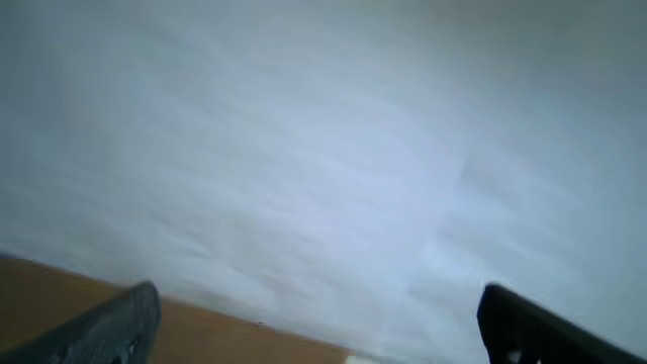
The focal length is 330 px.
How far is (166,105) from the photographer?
0.555 meters

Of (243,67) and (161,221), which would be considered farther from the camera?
(161,221)

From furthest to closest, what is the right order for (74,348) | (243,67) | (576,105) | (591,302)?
1. (591,302)
2. (576,105)
3. (243,67)
4. (74,348)

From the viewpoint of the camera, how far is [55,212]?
585mm

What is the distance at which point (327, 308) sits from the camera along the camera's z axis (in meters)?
0.672

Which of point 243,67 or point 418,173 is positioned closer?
point 243,67

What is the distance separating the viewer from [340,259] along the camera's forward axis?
2.128ft

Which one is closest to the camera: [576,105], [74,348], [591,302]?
[74,348]

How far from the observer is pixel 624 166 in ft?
2.034

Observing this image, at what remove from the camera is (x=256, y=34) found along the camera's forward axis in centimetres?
54.2

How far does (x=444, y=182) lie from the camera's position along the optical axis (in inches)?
24.59

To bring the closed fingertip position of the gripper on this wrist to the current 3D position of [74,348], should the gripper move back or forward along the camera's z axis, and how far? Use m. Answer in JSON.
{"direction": "back", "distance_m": 0.029}

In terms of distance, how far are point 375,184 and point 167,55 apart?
0.425 m

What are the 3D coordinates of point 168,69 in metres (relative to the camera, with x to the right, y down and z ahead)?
(-0.247, -0.190, 0.544)

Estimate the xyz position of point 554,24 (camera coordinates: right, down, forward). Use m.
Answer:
(0.414, -0.275, 0.564)

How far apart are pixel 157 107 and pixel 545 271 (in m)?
0.811

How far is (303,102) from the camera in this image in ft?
1.874

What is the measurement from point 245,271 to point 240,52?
404 mm

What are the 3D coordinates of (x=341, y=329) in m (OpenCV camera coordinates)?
(0.052, 0.306, 0.684)

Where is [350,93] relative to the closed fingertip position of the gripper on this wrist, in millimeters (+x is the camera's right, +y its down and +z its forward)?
(59, -192, 477)

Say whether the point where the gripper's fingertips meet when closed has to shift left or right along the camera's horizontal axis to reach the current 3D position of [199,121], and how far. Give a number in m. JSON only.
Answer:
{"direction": "left", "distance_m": 0.201}

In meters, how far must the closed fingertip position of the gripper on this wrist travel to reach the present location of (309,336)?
0.641

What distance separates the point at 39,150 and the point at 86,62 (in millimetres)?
174

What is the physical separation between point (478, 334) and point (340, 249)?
1.216 feet

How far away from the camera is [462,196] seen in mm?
633

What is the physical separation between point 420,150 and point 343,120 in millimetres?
154

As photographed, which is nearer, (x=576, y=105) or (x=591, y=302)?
(x=576, y=105)
